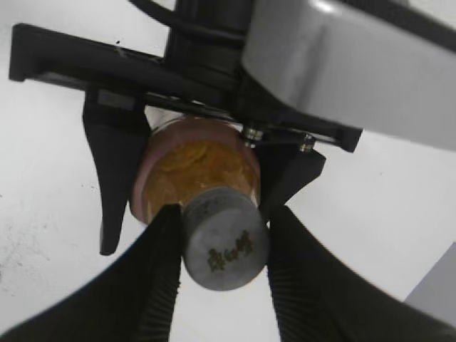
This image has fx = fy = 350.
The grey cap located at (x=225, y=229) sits 2.0 centimeters from the gripper's fingertips.
